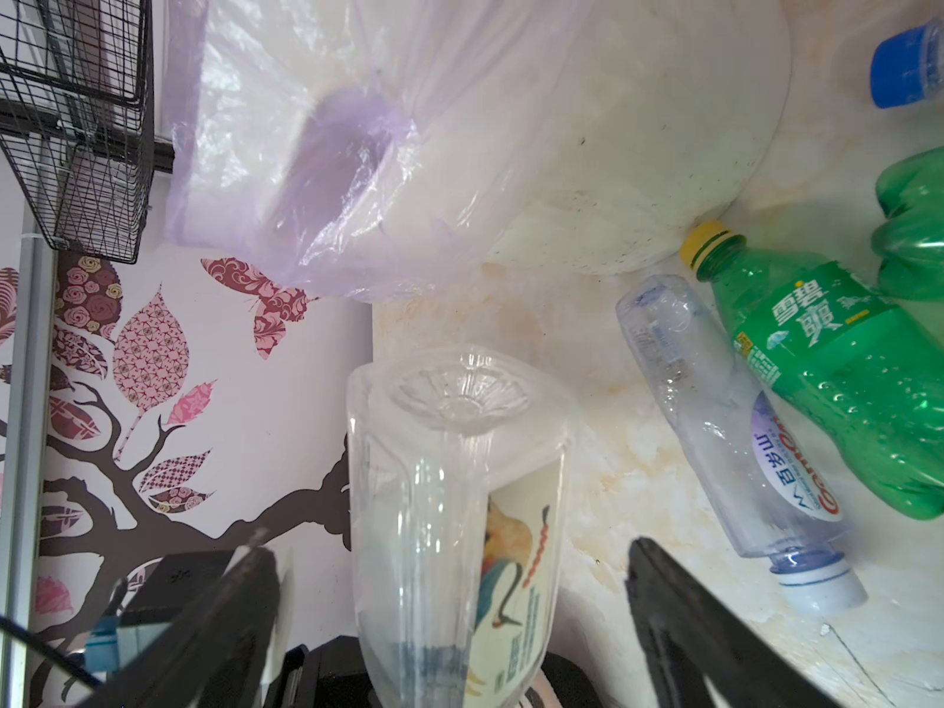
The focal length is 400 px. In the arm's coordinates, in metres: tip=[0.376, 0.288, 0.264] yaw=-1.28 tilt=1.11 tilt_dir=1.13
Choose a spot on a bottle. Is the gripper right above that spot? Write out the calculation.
Bottle: pixel (776, 505)
Spot straight below the gripper: (524, 543)
Gap right in the image ~ 0.002 m
Gap up in the image ~ -0.010 m (measured in the arm's xy plane; from this camera angle, the point appears above the landing spot)
Image right, in the arm's axes = (cos(yaw), sin(yaw)) = (cos(-1.28), sin(-1.28)) = (0.287, -0.958)
Image up, in the arm's axes = (-sin(yaw), cos(yaw)) = (0.958, 0.287)
Move = gap right * image right + gap up * image up = 0.002 * (0.287, -0.958) + (-0.010) * (0.958, 0.287) = (-0.009, -0.005) m
Goal = tip + move = (0.376, 0.288) + (-0.009, -0.005) = (0.367, 0.283) m
Distance to move = sqrt((-0.009)**2 + (-0.005)**2) = 0.010 m
Lined up (within 0.02 m)? 0.010 < 0.02, so yes
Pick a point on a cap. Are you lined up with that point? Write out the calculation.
Cap: pixel (823, 591)
Spot straight below the gripper: (524, 543)
Gap right in the image ~ 0.013 m
Gap up in the image ~ -0.048 m
Image right, in the arm's axes = (cos(yaw), sin(yaw)) = (cos(-1.28), sin(-1.28)) = (0.287, -0.958)
Image up, in the arm's axes = (-sin(yaw), cos(yaw)) = (0.958, 0.287)
Move = gap right * image right + gap up * image up = 0.013 * (0.287, -0.958) + (-0.048) * (0.958, 0.287) = (-0.042, -0.026) m
Goal = tip + move = (0.376, 0.288) + (-0.042, -0.026) = (0.334, 0.262) m
Distance to move = sqrt((-0.042)**2 + (-0.026)**2) = 0.049 m
Lined up (within 0.02 m)? 0.049 >= 0.02, so no
